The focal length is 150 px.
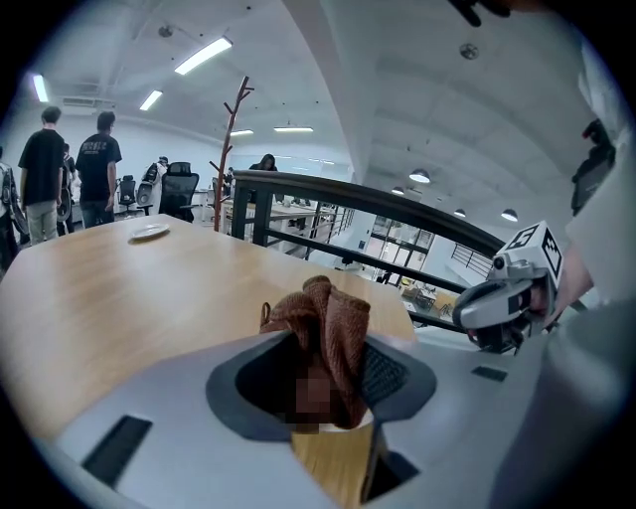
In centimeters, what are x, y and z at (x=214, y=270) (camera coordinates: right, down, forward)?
(-23.1, 3.7, 29.4)

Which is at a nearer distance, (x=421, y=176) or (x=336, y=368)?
(x=336, y=368)

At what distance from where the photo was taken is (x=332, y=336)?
0.088 m

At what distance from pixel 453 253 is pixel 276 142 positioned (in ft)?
21.700

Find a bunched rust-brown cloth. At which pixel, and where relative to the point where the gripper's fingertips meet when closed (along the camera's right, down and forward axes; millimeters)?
(325, 323), offset (-3, -7, -15)

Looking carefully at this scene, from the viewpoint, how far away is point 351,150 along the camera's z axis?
7.691ft

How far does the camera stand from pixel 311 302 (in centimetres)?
10.4

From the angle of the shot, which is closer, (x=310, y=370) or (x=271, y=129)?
(x=310, y=370)

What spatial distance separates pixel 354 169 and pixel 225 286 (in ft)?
12.759

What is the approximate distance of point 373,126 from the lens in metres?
2.543

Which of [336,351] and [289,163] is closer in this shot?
[336,351]

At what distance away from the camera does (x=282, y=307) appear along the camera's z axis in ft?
0.347

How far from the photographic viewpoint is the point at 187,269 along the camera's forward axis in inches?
10.48

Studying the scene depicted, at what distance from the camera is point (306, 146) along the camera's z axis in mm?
3433

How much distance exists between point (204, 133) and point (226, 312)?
5255mm

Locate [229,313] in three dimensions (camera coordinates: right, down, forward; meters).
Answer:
(-0.135, 0.091, 0.201)

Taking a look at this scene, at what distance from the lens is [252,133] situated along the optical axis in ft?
10.830

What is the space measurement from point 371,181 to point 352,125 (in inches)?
112.24
